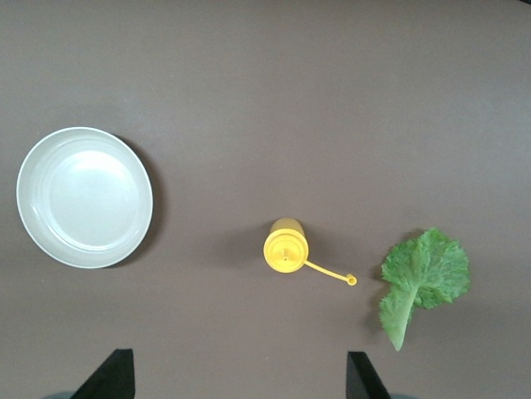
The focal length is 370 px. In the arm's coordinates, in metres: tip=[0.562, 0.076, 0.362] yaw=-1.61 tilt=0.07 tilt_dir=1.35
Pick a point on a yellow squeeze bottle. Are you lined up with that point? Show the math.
Yellow squeeze bottle: at (287, 247)
Spot straight below the gripper: (269, 263)
Error right in the image ≈ 0.018 m
Error up in the image ≈ 0.018 m
Image right, in the arm's axes = (cos(yaw), sin(yaw)) = (cos(-1.61), sin(-1.61)) = (-0.039, -0.999)
Image up, in the arm's axes = (-sin(yaw), cos(yaw)) = (0.999, -0.039)
Move = error right · image right + error up · image up = 0.018 · (-0.039, -0.999) + 0.018 · (0.999, -0.039) = (0.017, -0.019) m
Goal = tip + move = (0.562, 0.076) + (0.017, -0.019) = (0.579, 0.057) m
Distance to move = √(0.017² + (-0.019)²) = 0.025 m
Lined up (within 0.02 m)? 0.025 ≥ 0.02, so no
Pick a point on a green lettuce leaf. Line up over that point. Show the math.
Green lettuce leaf: at (427, 272)
Spot straight below the gripper: (269, 263)
Error right in the image ≈ 0.209 m
Error up in the image ≈ -0.039 m
Image right, in the arm's axes = (cos(yaw), sin(yaw)) = (cos(-1.61), sin(-1.61)) = (-0.039, -0.999)
Image up, in the arm's axes = (-sin(yaw), cos(yaw)) = (0.999, -0.039)
Move = error right · image right + error up · image up = 0.209 · (-0.039, -0.999) + (-0.039) · (0.999, -0.039) = (-0.047, -0.207) m
Goal = tip + move = (0.562, 0.076) + (-0.047, -0.207) = (0.515, -0.131) m
Distance to move = √((-0.047)² + (-0.207)²) = 0.212 m
Lined up before the move (within 0.02 m)? 0.212 ≥ 0.02, so no
